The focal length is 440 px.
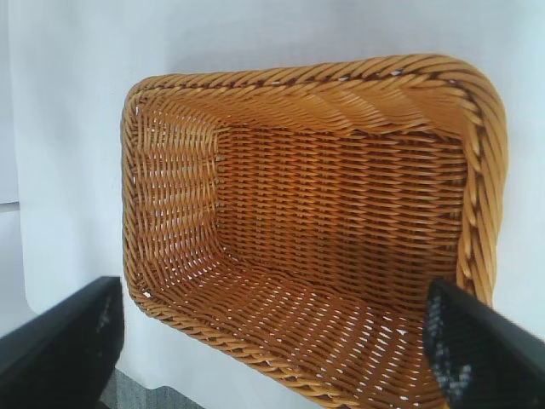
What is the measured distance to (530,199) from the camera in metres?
0.250

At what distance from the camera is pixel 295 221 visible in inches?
13.67

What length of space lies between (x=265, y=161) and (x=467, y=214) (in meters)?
0.195

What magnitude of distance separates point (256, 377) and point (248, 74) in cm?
26.9

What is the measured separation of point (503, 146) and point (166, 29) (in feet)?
1.147

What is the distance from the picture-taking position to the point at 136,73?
0.466 meters

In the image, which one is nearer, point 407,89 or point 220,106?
point 407,89

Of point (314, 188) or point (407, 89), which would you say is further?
point (314, 188)

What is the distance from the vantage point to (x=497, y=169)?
18.6 cm

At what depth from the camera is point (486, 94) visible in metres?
0.183

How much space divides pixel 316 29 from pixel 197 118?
11.9 centimetres

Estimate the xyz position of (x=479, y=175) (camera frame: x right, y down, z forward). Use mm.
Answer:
(87, -8, 188)

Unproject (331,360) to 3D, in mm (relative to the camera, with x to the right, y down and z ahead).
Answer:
(34, 101, 267)

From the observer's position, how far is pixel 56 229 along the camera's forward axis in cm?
60.2

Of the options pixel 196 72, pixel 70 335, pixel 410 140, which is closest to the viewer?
pixel 70 335

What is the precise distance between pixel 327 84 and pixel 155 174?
0.619 ft

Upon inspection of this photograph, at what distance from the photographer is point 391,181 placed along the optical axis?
0.294 metres

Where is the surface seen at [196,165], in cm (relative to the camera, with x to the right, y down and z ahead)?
(-7.0, -2.6, 38.6)

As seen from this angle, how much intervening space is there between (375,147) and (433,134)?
0.040 metres

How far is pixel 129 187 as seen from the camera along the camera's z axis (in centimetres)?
35.1

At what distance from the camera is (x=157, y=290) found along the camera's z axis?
0.358 meters

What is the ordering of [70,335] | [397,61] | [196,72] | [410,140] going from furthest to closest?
[196,72]
[410,140]
[397,61]
[70,335]

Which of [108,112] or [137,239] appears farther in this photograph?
[108,112]
